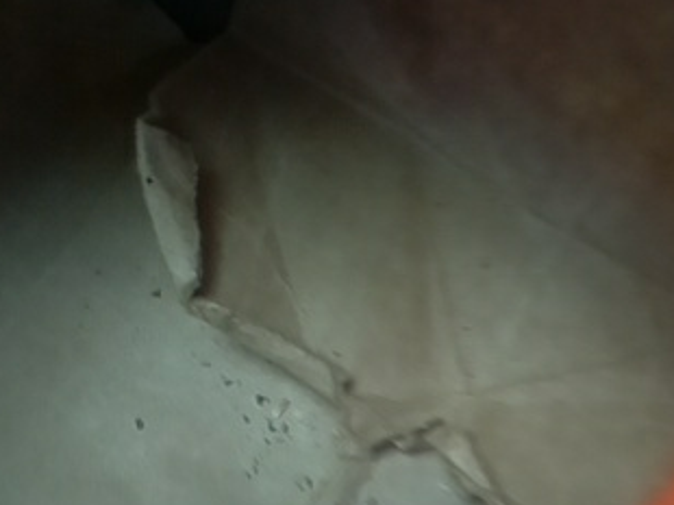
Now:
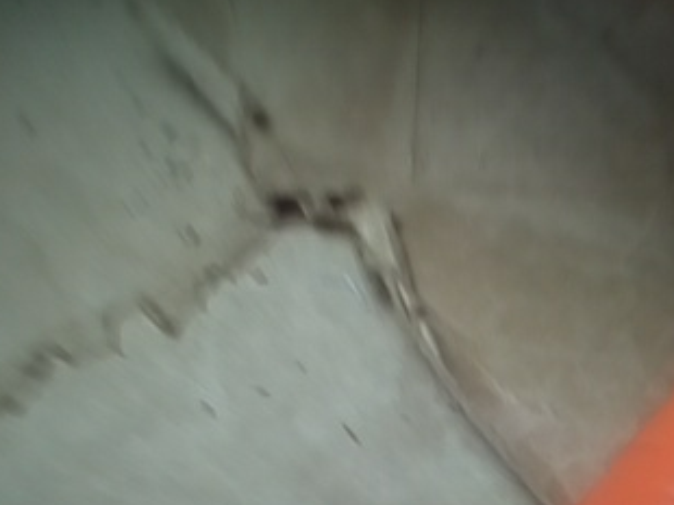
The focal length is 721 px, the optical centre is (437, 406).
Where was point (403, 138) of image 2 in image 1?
[450, 357]
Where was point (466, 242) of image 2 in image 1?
[522, 429]
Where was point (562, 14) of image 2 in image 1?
[541, 217]
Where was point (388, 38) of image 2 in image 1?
[414, 276]
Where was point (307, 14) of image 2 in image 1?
[347, 276]
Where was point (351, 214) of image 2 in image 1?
[433, 439]
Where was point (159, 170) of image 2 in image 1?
[264, 435]
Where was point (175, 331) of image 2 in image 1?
out of view
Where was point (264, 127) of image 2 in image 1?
[350, 388]
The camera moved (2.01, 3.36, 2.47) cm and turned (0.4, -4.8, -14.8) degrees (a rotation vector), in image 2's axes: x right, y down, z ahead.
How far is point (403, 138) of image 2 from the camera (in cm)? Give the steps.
Same point in image 1: (450, 357)
Lens distortion: small
Corrected for the turn = (450, 357) rotated by (-0.4, 4.8, 14.8) degrees = (522, 374)
Shift in y = 374 - 138 = 236 px
Pixels from centre = 374 - 406 = -32 px
Depth = (focal length * move down - pixels from centre * move ahead) / shift = (721 * 3.36 - (-32) * 2.47) / 236 = (2422.56 - (-79.04)) / 236 = 2501.6 / 236 = 10.6 cm
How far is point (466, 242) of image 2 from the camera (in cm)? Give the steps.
Same point in image 1: (522, 429)
Lens distortion: small
Corrected for the turn = (522, 429) rotated by (-0.4, 4.8, 14.8) degrees = (574, 463)
Shift in y = 463 - 242 = 221 px
Pixels from centre = 463 - 406 = 57 px
Depth = (focal length * move down - pixels from centre * move ahead) / shift = (721 * 3.36 - 57 * 2.47) / 221 = (2422.56 - 140.79) / 221 = 2281.77 / 221 = 10.3 cm
